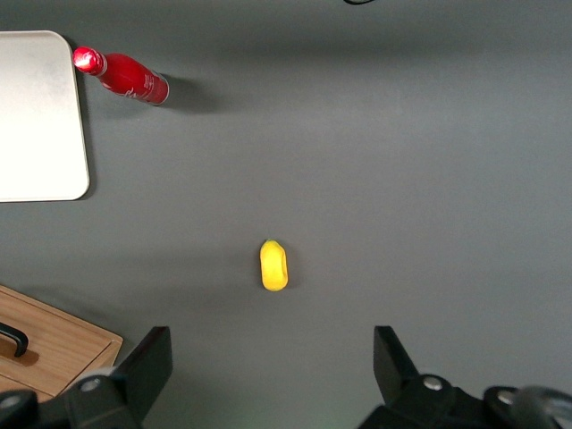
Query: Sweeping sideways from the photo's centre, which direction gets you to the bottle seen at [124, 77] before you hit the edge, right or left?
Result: Left.
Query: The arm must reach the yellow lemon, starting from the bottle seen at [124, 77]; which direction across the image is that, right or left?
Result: Right.
